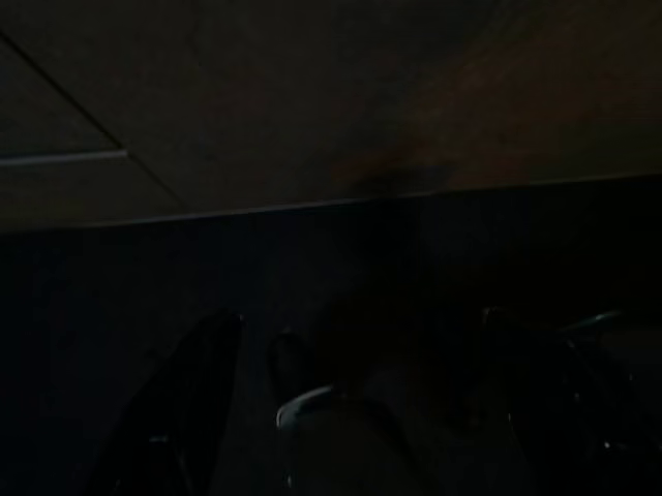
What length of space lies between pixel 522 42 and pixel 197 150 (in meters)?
0.250

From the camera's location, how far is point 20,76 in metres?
0.226

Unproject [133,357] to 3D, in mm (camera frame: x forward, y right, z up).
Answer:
(621, -297, -171)

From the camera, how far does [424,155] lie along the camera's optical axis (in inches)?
17.25

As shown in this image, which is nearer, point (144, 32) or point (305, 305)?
point (144, 32)

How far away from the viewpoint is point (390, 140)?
38.1 centimetres

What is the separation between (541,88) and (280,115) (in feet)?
0.631

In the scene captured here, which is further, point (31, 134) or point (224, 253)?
point (224, 253)

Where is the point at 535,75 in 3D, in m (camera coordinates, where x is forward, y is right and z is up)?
(0.291, 0.139, 0.115)

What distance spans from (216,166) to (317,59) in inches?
7.41

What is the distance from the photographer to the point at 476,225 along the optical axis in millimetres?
684

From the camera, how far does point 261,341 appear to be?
639mm

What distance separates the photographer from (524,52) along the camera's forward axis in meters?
0.261

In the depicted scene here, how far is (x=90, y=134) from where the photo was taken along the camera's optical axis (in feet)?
0.974

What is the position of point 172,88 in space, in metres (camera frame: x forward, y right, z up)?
(0.252, -0.097, 0.092)

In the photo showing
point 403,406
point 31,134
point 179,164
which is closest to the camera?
point 31,134

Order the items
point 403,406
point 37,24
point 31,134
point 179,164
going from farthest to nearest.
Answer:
1. point 403,406
2. point 179,164
3. point 31,134
4. point 37,24

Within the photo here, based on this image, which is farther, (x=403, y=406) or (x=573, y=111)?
(x=403, y=406)

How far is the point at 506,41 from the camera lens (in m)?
0.248

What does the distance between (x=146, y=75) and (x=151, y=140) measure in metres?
0.092

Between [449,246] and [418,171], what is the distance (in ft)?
0.741

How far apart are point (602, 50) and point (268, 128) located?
23.3 centimetres

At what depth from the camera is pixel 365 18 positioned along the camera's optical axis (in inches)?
8.27
